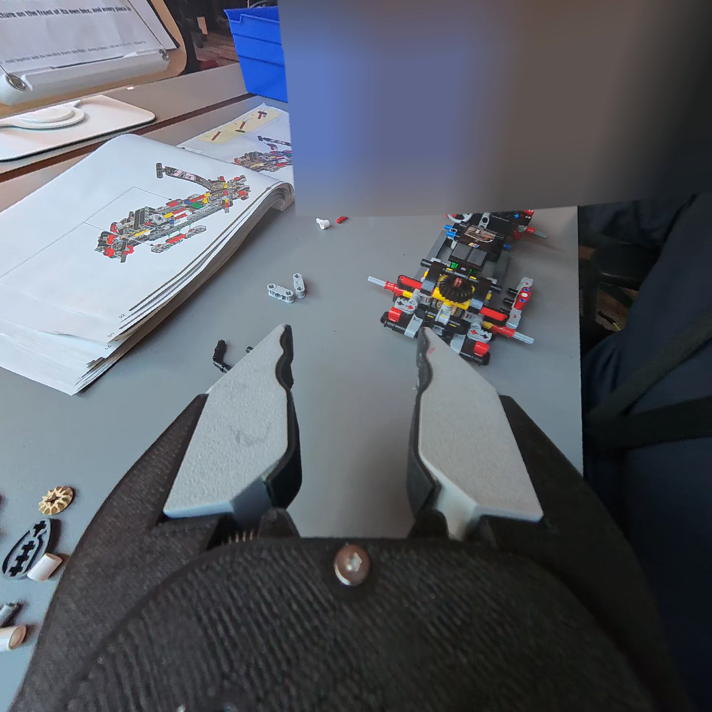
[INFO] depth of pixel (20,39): 11.2 inches.
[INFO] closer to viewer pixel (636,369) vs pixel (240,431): Pixel (240,431).
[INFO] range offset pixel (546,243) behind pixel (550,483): 10.7 inches.
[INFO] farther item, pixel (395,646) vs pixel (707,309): Pixel (707,309).
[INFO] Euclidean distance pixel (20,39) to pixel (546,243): 22.3 inches.
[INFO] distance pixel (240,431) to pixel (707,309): 9.8 inches.
